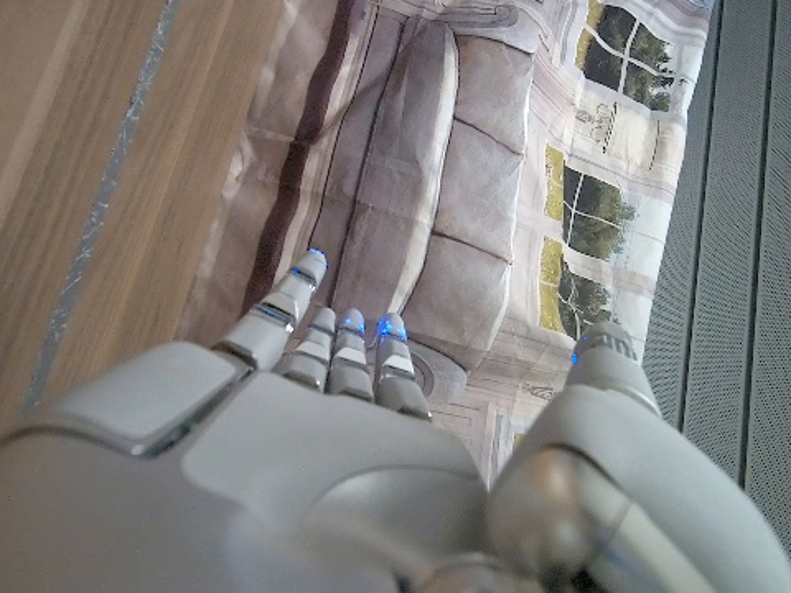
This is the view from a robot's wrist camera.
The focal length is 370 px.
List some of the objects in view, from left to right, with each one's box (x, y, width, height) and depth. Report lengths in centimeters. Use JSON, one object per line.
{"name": "printed fabric backdrop", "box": [180, 0, 530, 478], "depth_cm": 61.4}
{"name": "grey perforated metal panel", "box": [643, 3, 79, 424], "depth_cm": 135.0}
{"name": "grey perforated metal panel", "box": [684, 0, 89, 479], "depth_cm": 118.3}

